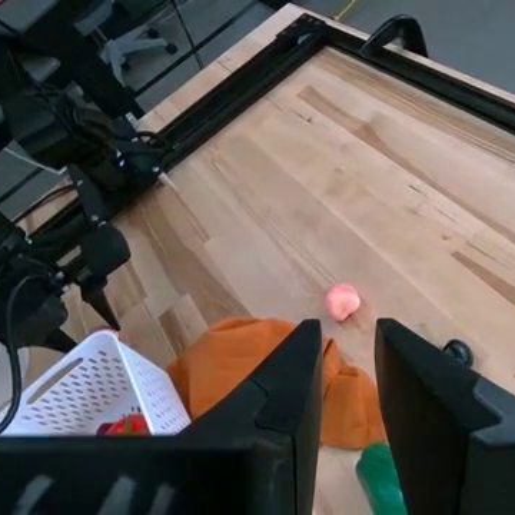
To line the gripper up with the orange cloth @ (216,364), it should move 9.4 cm left and 17.9 cm down.
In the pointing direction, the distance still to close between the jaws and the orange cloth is 25.9 cm.
